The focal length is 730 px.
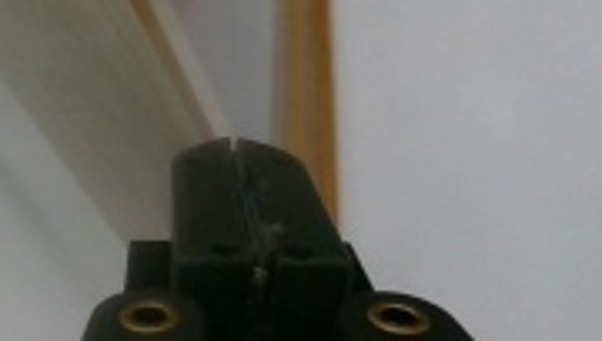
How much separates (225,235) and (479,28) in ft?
0.790

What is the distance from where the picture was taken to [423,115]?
0.883 feet

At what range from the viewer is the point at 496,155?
26.0 centimetres

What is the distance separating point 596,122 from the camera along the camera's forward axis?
27.5 cm

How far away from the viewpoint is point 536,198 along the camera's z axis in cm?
24.9

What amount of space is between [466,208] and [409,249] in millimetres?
26

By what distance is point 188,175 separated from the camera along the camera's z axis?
0.337 ft

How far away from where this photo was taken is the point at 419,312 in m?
0.076

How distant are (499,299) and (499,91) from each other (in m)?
0.089

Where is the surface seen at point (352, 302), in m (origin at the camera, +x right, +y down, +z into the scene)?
(0.005, 0.014, 0.078)

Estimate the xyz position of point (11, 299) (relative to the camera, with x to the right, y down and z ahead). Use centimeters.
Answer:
(-8.4, 3.8, 20.1)

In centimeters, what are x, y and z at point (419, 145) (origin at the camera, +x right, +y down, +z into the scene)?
(3.9, -0.8, 25.9)

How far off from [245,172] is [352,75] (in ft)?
0.588

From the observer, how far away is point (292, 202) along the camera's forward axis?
95 millimetres

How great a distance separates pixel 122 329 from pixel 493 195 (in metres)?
0.195

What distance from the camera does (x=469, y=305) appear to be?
0.721 feet

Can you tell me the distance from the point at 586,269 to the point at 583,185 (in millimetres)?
33

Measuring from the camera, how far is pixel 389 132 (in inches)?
10.30
